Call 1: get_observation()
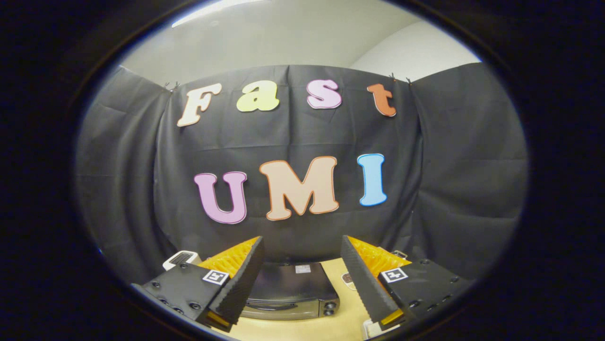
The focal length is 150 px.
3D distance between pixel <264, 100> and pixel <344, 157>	53.0 centimeters
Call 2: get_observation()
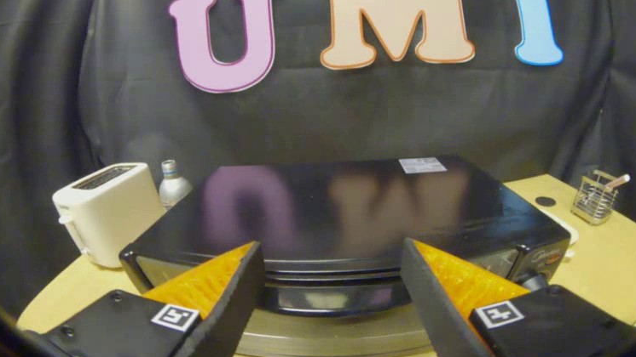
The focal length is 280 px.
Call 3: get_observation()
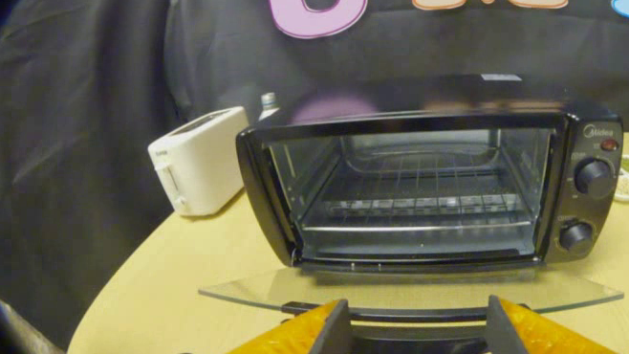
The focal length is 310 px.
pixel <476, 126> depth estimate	19.8 centimeters
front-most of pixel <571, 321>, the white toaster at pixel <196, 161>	pixel <571, 321>
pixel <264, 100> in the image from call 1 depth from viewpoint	69.4 centimeters
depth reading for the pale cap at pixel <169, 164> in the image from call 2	39.7 centimeters
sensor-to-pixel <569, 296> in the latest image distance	20.9 centimeters
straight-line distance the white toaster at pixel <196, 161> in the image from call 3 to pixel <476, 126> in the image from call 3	44.4 centimeters
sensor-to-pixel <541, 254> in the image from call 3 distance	23.3 centimeters
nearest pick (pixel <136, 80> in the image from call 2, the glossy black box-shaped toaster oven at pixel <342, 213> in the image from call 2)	the glossy black box-shaped toaster oven at pixel <342, 213> in the image from call 2
